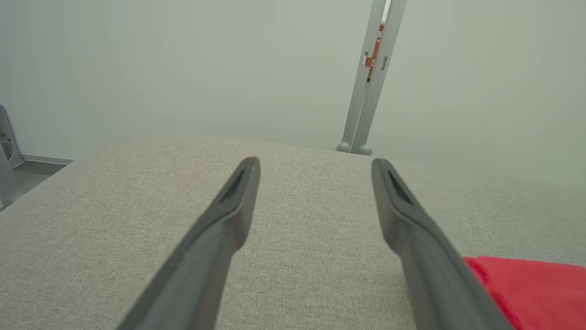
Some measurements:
Judging by eye, the point at (108,268) is 25.0 cm from the camera.
Along the camera's viewing axis, the point at (582,201) is 45.4 cm out.
The point at (409,158) is at a depth of 85.1 cm.
The point at (108,268) lies at a distance from the point at (383,279) of about 24.8 cm.
The distance from the camera to the point at (383,279) is 26.4 cm.
The point at (569,43) sits 65.7 cm from the camera.
The distance separating the point at (409,158) and the point at (65,126) is roughly 104.2 cm.
